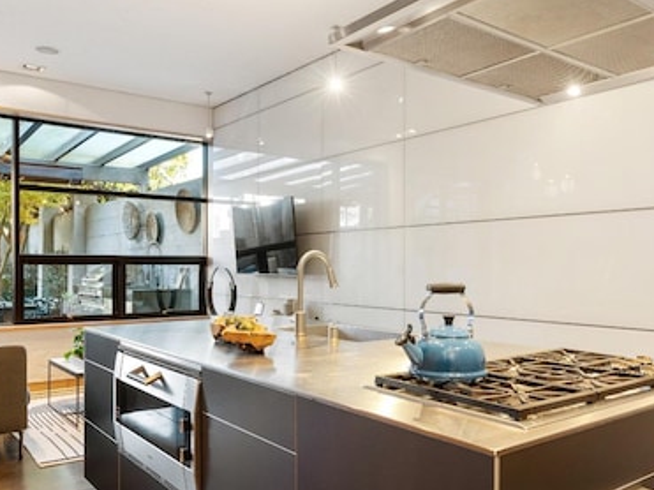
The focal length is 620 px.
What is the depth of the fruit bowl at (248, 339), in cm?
227.5
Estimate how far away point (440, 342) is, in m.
1.580
